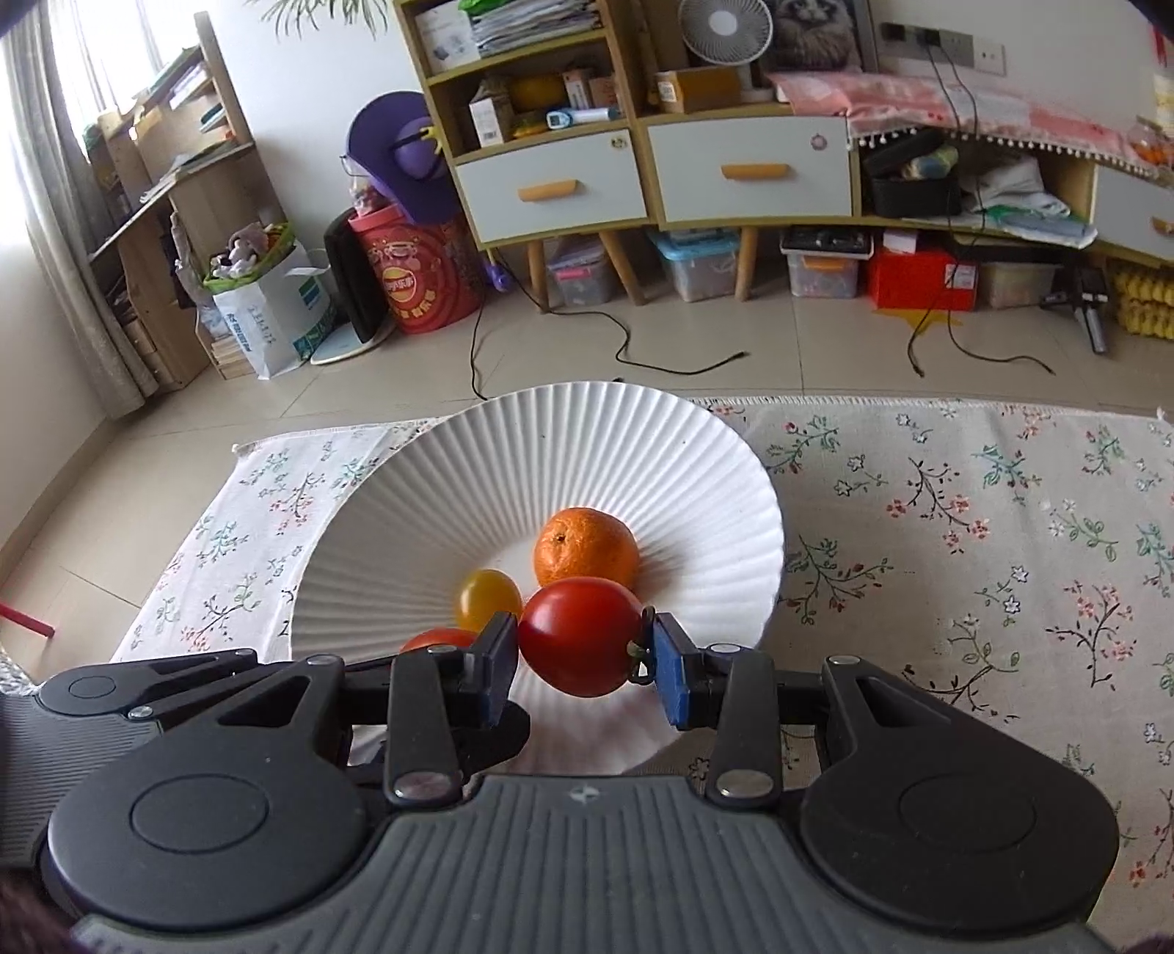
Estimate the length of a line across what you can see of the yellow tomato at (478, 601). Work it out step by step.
Real span ≈ 2.7 cm
Opposite edges: (455, 612), (516, 585)
Span in the image = √((516 − 455)² + (612 − 585)²) = 67 px
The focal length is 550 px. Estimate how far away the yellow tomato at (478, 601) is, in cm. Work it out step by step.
Distance = focal length × real span ÷ span in the image = 550 × 2.7 ÷ 67 = 22.2 cm
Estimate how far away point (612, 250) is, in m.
1.019
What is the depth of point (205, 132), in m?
1.150
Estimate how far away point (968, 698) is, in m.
0.157
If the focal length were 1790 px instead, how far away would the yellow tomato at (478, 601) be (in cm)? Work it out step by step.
Distance = focal length × real span ÷ span in the image = 1790 × 2.7 ÷ 67 = 72.1 cm
